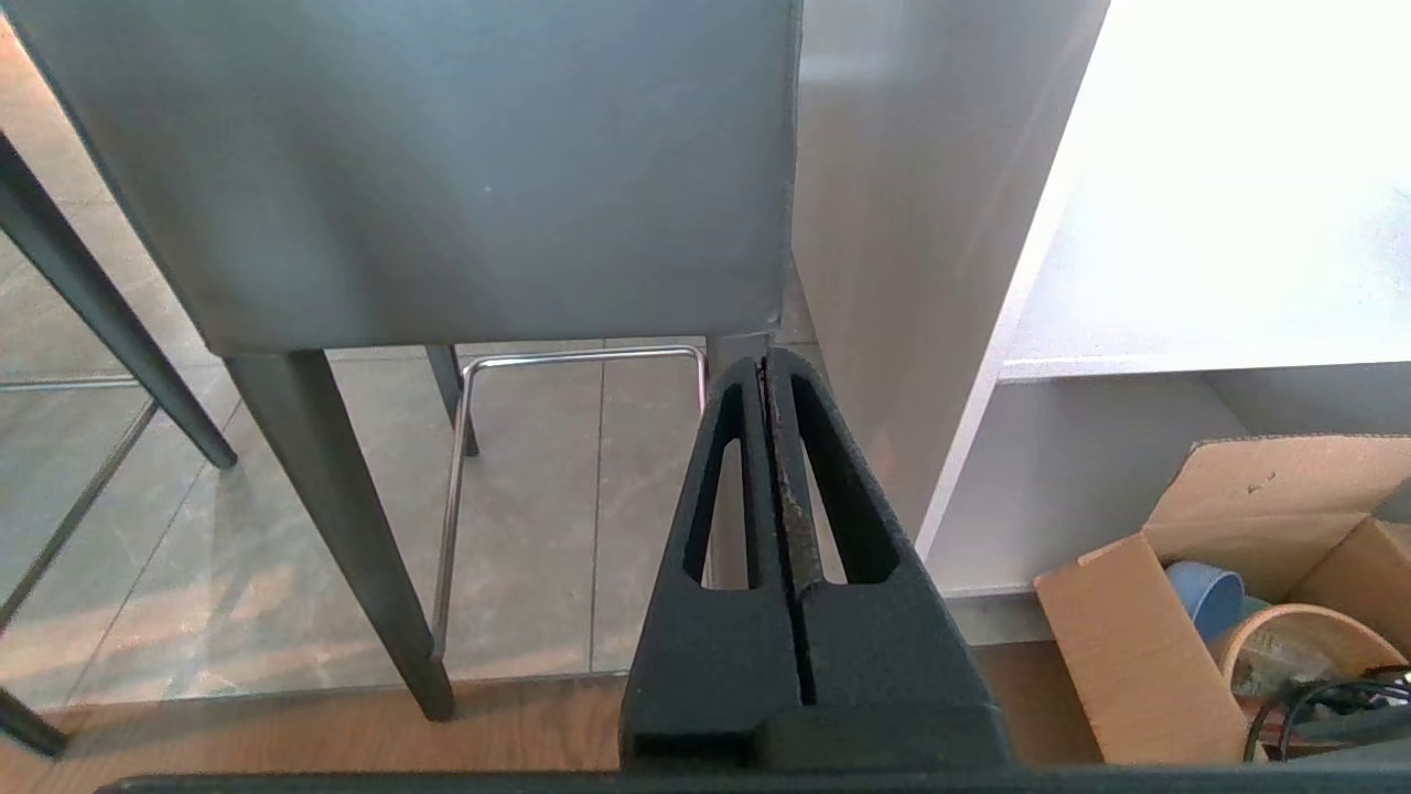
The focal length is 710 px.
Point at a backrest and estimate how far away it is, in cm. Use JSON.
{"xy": [409, 172], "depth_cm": 38.3}
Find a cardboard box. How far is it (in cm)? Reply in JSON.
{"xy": [1266, 505], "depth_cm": 72.6}
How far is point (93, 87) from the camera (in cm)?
34.1
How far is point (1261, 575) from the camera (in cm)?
82.1
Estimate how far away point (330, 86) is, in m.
0.348
